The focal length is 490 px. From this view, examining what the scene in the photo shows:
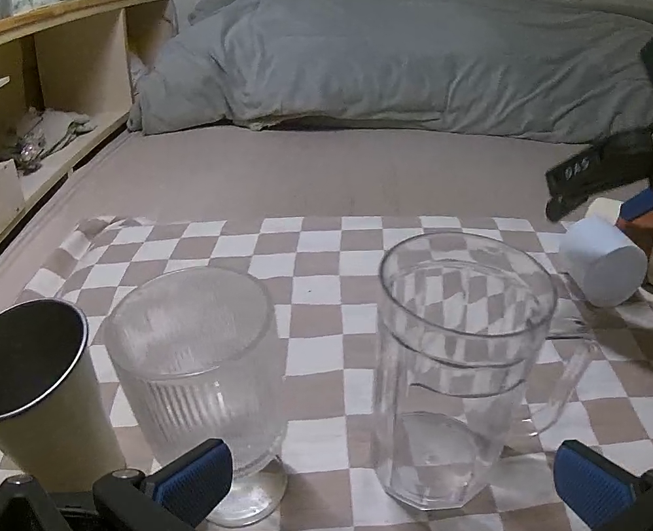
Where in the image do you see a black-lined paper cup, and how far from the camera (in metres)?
(31, 383), 0.232 metres

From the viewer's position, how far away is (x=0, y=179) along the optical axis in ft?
1.873

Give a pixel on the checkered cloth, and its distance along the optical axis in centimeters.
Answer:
(329, 258), 44.1 centimeters

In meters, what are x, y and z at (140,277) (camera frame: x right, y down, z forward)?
(-0.170, 0.007, 0.423)

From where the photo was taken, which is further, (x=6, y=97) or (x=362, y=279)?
(x=6, y=97)

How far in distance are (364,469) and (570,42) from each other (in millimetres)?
1185

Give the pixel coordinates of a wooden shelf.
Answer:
[2,69]

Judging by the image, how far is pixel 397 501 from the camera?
24.1 centimetres

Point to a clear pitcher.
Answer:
[460,370]

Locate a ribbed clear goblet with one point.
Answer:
(198, 370)

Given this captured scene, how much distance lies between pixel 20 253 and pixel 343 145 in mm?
607

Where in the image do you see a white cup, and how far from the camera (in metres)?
(604, 266), 0.353 metres

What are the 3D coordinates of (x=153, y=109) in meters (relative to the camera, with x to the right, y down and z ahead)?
(-0.363, -0.329, 0.937)

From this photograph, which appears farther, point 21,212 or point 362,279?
point 21,212

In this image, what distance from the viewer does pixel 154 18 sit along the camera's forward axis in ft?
3.976

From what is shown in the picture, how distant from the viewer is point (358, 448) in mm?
272

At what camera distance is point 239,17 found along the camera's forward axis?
0.988 meters

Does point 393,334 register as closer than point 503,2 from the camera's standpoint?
Yes

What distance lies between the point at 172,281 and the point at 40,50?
3.628ft

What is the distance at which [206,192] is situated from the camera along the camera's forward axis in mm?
732

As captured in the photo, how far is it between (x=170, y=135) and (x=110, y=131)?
5.47 inches

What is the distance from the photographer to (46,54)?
37.80 inches

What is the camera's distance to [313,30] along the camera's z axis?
0.969m
